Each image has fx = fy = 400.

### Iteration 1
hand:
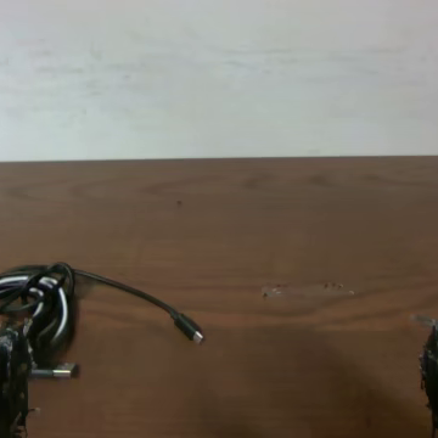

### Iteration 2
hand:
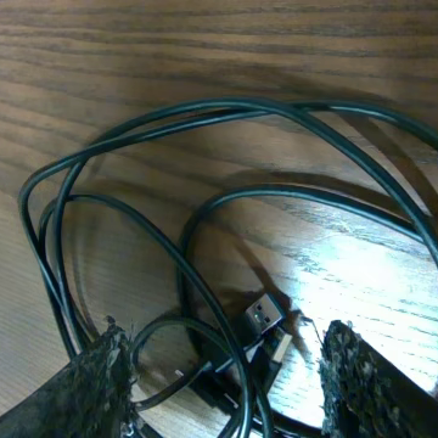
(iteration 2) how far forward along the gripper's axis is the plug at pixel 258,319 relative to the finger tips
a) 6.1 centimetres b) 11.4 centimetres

a) 6.1 centimetres

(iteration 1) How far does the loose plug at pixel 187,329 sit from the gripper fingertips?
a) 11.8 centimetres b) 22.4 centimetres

b) 22.4 centimetres

